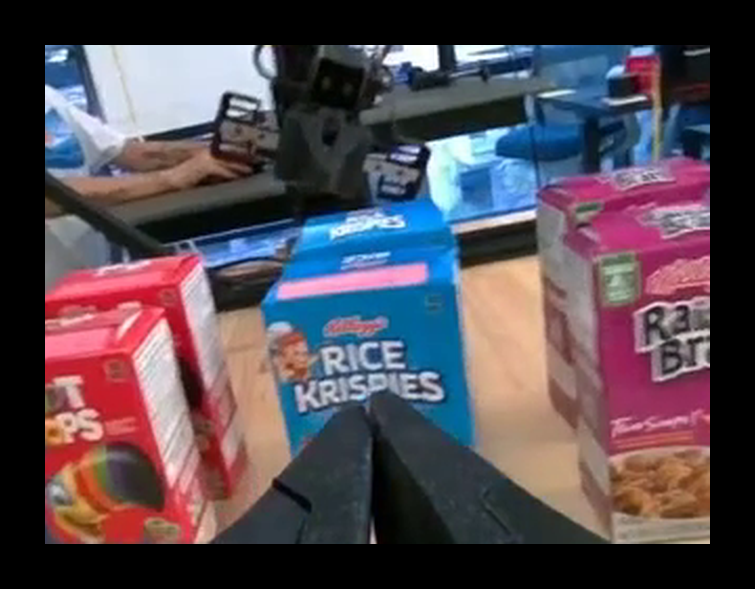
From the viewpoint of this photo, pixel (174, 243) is 1072 millimeters away.
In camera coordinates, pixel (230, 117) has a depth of 571 millimeters.
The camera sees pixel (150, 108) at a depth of 2957 millimeters.
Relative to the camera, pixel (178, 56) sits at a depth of 2890 millimeters.
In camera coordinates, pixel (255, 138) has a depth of 572 millimeters.
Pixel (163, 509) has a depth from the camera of 250 millimeters.
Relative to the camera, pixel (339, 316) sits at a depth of 251 millimeters.
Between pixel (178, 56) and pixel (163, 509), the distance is 2971 millimeters.
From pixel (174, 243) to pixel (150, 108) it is 2139 millimeters.
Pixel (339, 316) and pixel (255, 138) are 362 millimeters apart.
